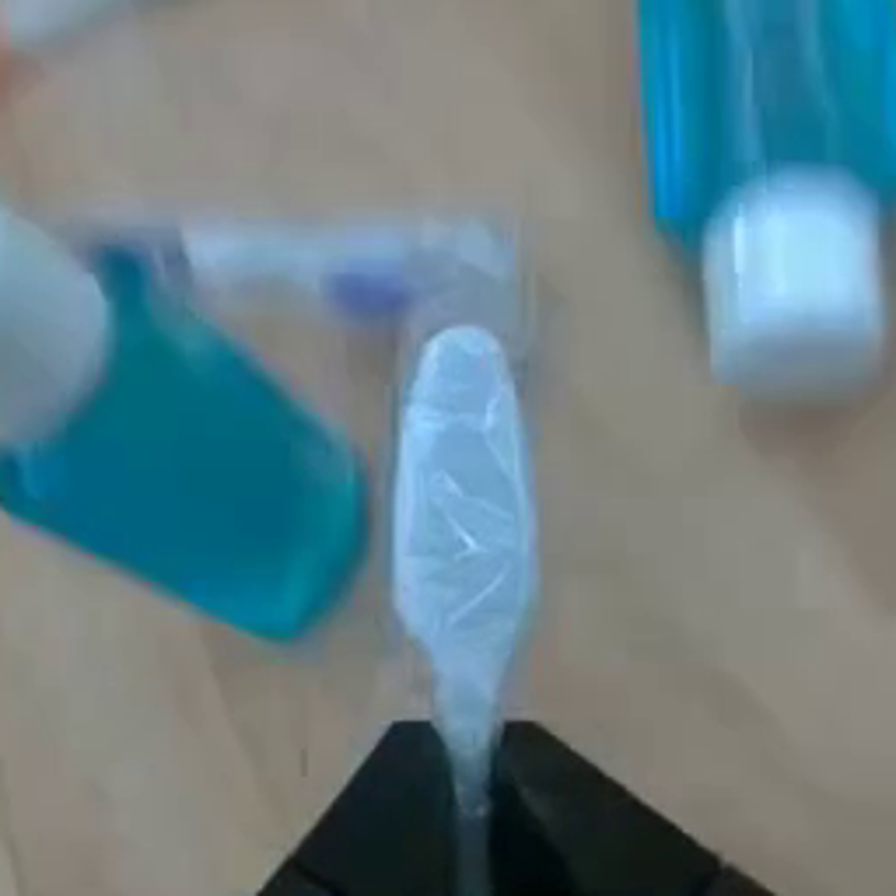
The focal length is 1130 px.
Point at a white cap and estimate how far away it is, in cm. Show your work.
Location: (792, 236)
Endpoints: (794, 173), (794, 400)
Size in pixels = 400 - 173 = 227 px
Physical size ≈ 3.0 cm
Distance from the camera = focal length × physical size / size in pixels = 1130 × 3.0 / 227 = 14.9 cm
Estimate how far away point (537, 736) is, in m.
0.103
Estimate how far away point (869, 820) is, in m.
0.143
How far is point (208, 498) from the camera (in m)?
0.148
